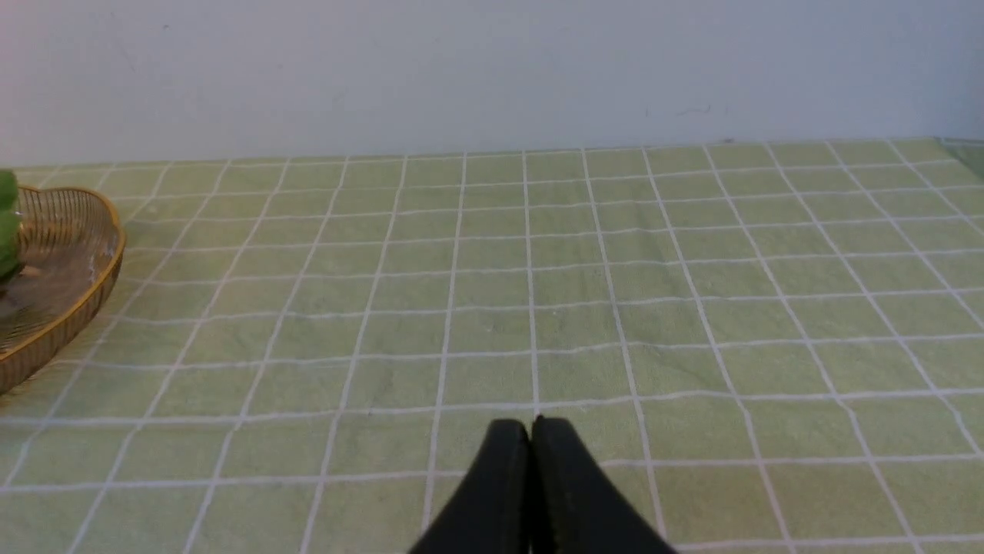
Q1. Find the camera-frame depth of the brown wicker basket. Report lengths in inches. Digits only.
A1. 19.0

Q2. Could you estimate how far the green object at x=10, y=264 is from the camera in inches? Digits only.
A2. 17.9

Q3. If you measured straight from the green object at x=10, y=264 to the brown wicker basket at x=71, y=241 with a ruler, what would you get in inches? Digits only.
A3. 1.6

